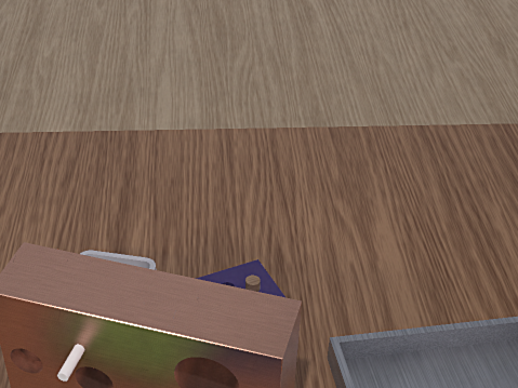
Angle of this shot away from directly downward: 53 degrees
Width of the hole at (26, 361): 3cm
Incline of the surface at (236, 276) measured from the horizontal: 0 degrees
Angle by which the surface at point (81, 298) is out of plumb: 90 degrees
